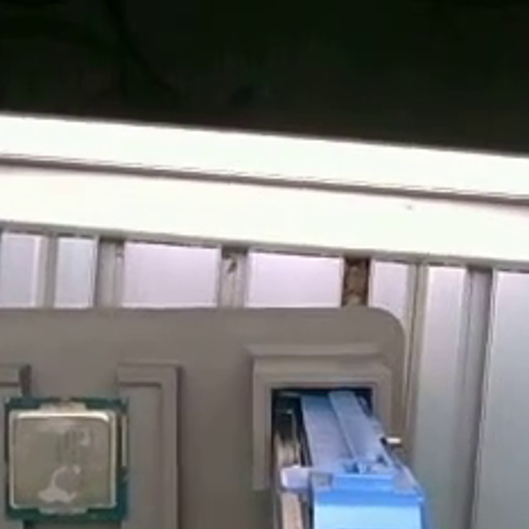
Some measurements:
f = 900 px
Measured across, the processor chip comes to 0.04 m.
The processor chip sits 0.27 m from the camera.
